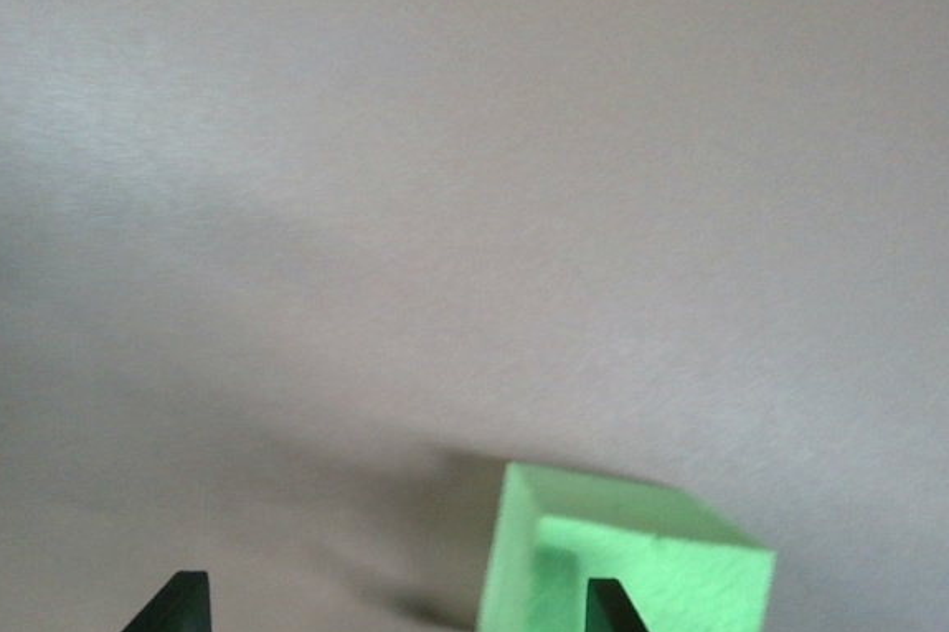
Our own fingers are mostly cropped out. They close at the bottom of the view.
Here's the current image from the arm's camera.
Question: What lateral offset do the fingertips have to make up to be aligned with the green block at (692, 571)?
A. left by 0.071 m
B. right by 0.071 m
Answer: B. right by 0.071 m

